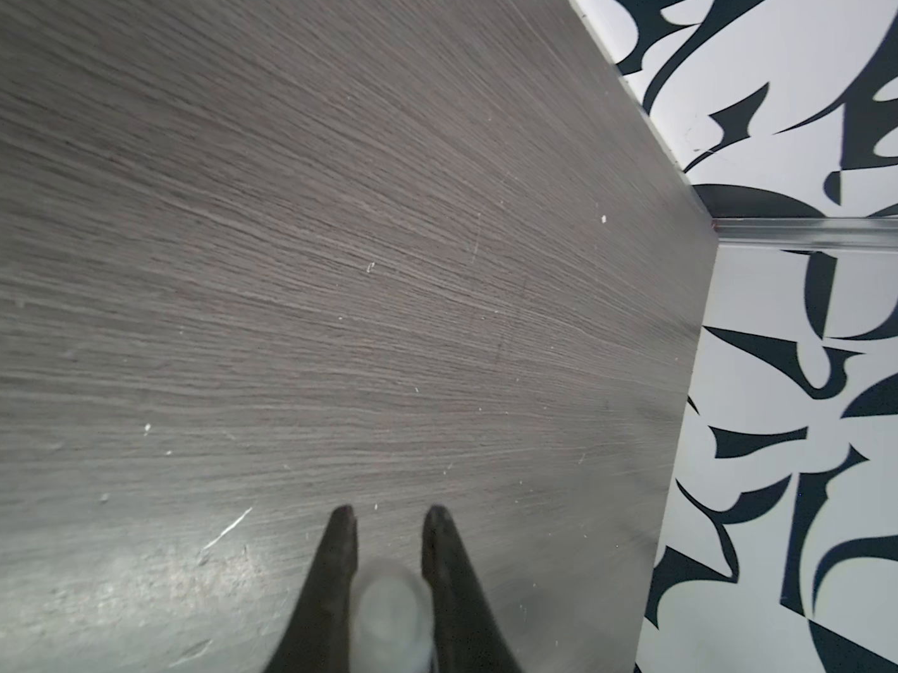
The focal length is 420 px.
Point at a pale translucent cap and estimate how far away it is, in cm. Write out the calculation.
Pixel: (389, 613)
Edges: (349, 624), (434, 624)
Size in pixels = 434 − 349 = 85 px
Actual size ≈ 1.2 cm
Depth = focal length × actual size ÷ size in pixels = 420 × 1.2 ÷ 85 = 5.9 cm
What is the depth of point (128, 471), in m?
0.15
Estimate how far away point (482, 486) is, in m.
0.30
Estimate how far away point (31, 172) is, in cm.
12.5
